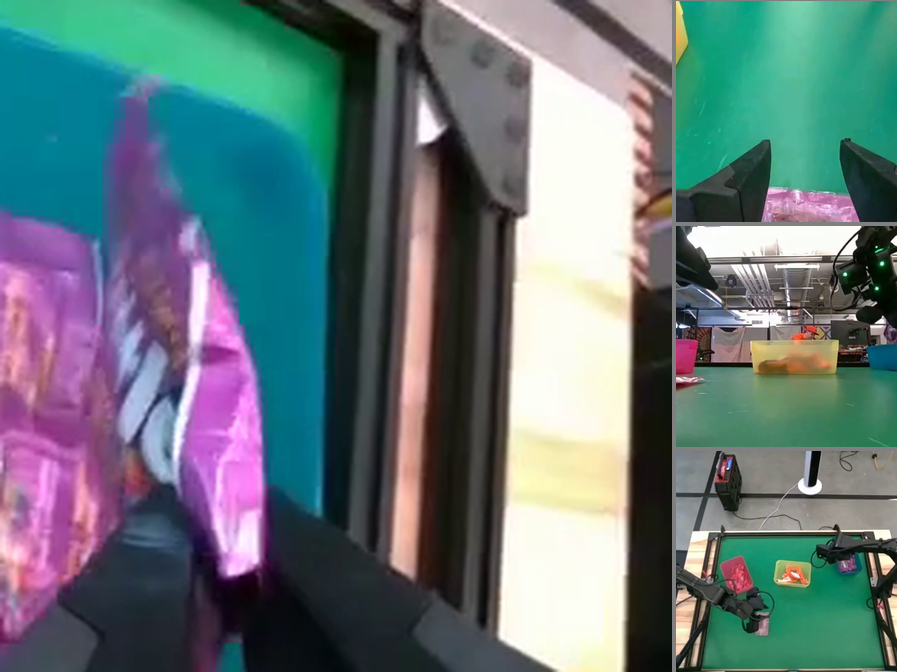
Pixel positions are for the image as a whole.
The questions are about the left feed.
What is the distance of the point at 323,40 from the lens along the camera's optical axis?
1.019 ft

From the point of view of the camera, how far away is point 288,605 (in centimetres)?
8.1

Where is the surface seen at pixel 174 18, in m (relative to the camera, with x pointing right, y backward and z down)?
(-0.047, -0.268, -0.092)

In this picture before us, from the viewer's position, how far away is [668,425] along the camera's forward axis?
1.14m

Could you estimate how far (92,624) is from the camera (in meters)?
0.07

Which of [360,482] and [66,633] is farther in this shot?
[360,482]

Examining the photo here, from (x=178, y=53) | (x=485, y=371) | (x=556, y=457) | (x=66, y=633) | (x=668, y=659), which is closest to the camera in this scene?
(x=66, y=633)

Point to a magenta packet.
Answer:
(178, 357)

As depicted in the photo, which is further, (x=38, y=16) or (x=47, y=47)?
(x=38, y=16)

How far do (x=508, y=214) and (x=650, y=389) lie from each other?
0.88m

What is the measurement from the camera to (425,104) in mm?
327

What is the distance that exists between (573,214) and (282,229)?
229 mm

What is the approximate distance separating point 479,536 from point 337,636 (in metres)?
0.27

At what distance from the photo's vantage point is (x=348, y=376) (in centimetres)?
29.2

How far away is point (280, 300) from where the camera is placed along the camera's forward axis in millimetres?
212

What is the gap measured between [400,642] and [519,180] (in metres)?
0.30

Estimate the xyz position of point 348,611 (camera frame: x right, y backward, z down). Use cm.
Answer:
(0.1, -7.5, 2.2)

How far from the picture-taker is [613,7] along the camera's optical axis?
227.1 centimetres
